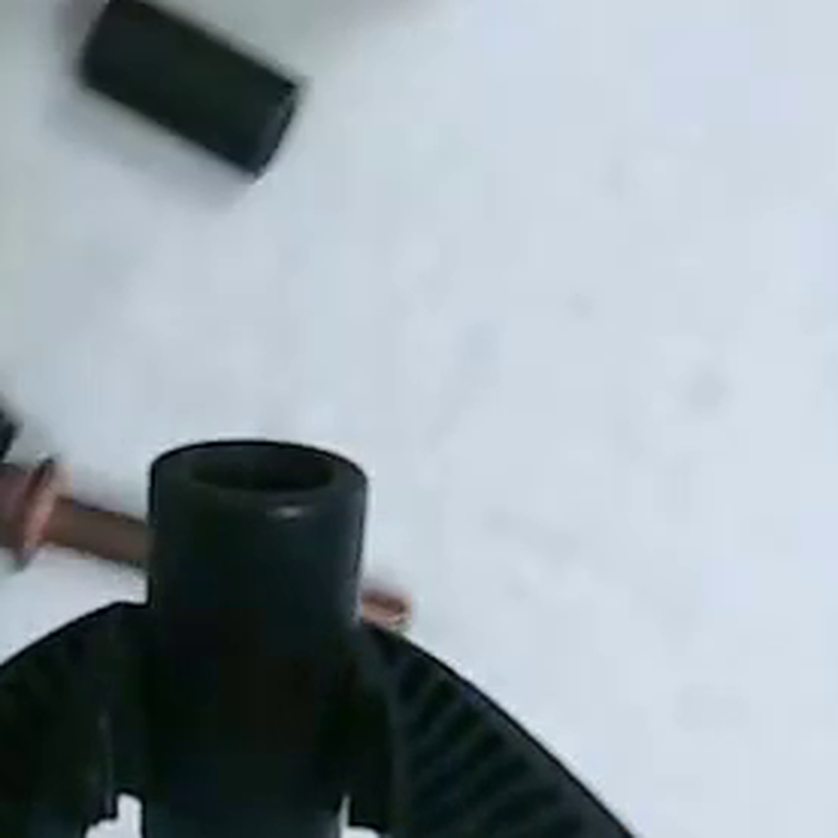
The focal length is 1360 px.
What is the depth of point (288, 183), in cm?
23.3
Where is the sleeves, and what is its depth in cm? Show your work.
Pixel: (189, 83)
Endpoints: (88, 28), (285, 134)
Size in pixels = √((285 - 88)² + (134 - 28)²) = 224 px
Real size ≈ 3.6 cm
Distance from the camera = focal length × real size / size in pixels = 1360 × 3.6 / 224 = 21.9 cm
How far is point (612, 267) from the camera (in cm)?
23.0
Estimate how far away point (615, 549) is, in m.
0.234
